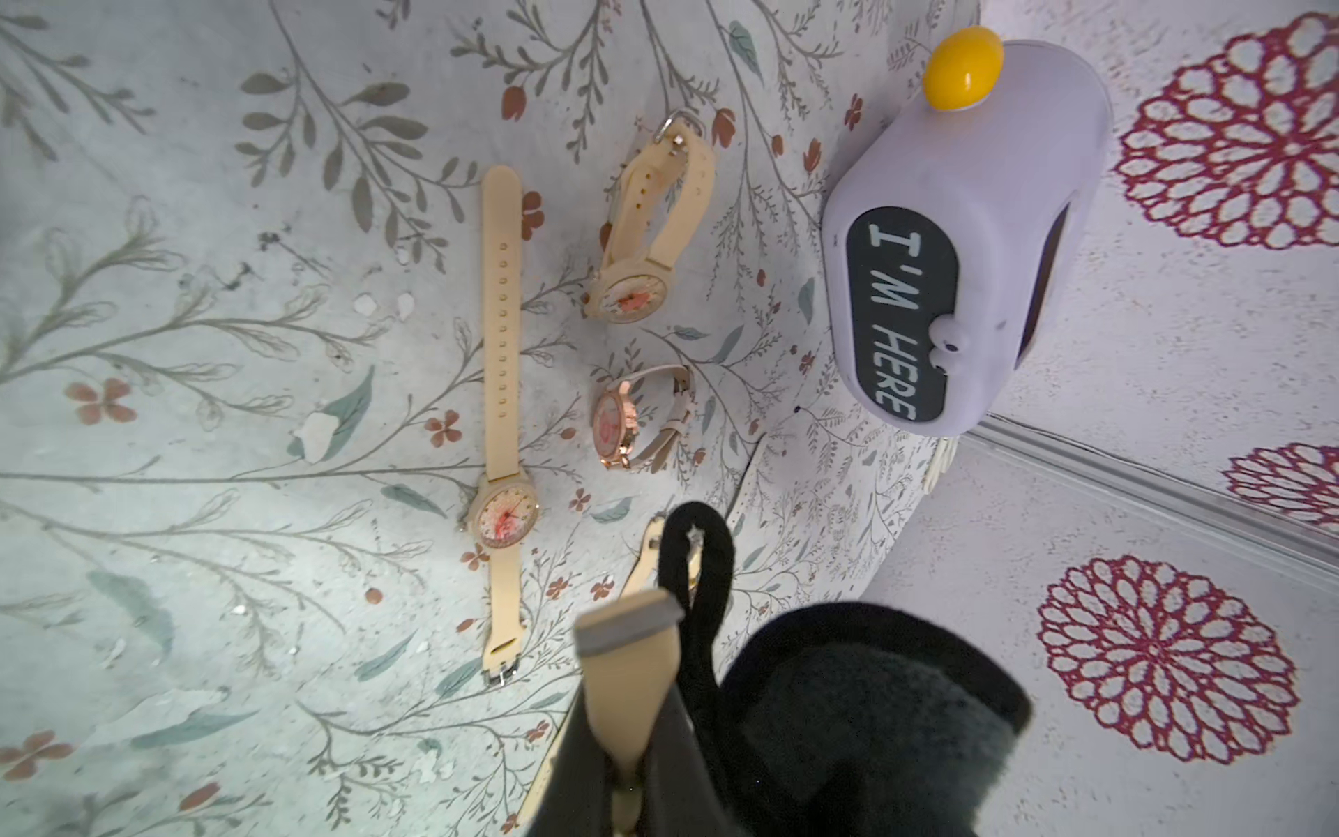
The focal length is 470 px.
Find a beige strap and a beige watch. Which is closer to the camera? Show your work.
Beige strap: pixel (499, 254), depth ≈ 16.3 cm
Beige watch: pixel (504, 510), depth ≈ 20.0 cm
Comparison: 16.3 < 20.0
Closer: beige strap
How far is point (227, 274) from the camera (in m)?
0.121
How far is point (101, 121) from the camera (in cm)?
9.9
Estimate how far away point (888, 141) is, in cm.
23.2
